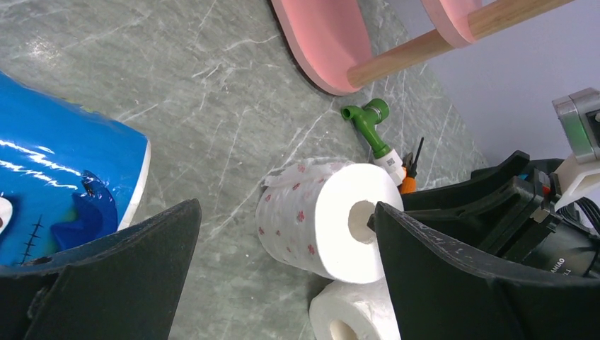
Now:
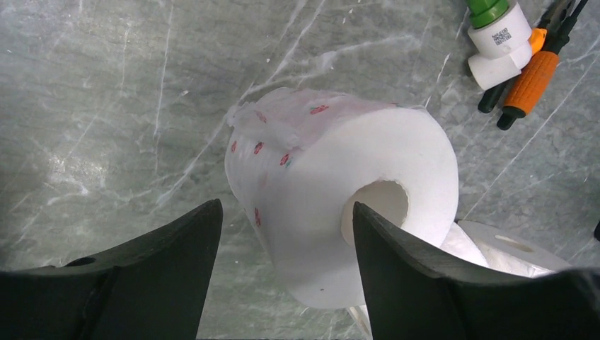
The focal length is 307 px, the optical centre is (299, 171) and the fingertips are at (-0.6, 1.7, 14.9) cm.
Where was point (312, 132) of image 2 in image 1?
[335, 167]
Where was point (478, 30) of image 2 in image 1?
[378, 158]
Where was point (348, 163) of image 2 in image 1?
[350, 186]
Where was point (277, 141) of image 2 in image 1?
[314, 175]
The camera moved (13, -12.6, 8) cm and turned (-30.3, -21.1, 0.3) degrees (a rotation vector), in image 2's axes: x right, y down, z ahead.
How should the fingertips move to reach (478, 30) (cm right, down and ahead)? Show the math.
Match in image 1: (378, 158)
Lens distortion: small
With the camera's turn undone = (378, 158) rotated by (30.3, 21.1, -0.3) degrees = (556, -55)
Parallax in y = -55 - 30 = -85 px
Pixels from centre = -55 - 171 = -226 px
Depth = (focal length * move down - pixels from centre * move ahead) / parallax = (307 * (-12.6) - (-226) * 8) / (-85) = (-3868.2 - (-1808)) / (-85) = -2060.2 / (-85) = 24.2 cm
Right of the camera: about 14.4 cm
Down from the camera: about -11.3 cm
From the fingertips = (right, down, depth) - fingertips = (14.4, -11.3, 24.2) - (-0.6, 1.7, 14.9) = (15.0, -13.0, 9.3) cm
Would the fingertips close on that exact spot? no
